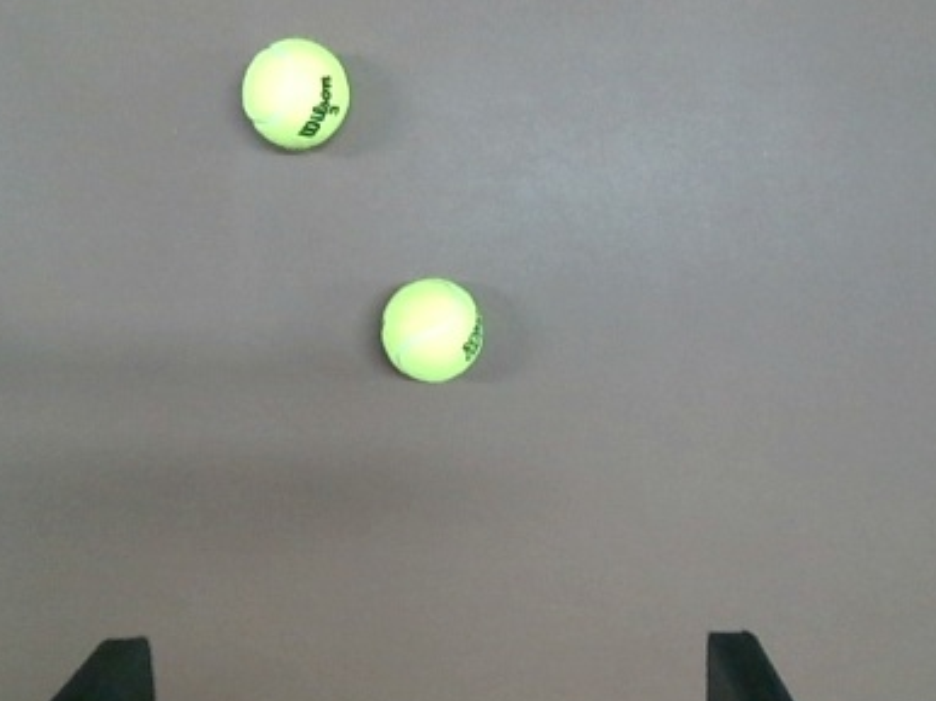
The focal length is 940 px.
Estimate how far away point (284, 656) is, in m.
0.670
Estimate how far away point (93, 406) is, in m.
0.648
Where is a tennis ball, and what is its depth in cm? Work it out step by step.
Position in the image: (430, 331)
Edges: (431, 280), (431, 382)
Span in pixels = 382 - 280 = 102 px
Real span: about 6.6 cm
Distance from the camera = focal length * real span / span in pixels = 940 * 6.6 / 102 = 60.8 cm
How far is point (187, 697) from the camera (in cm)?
66.8
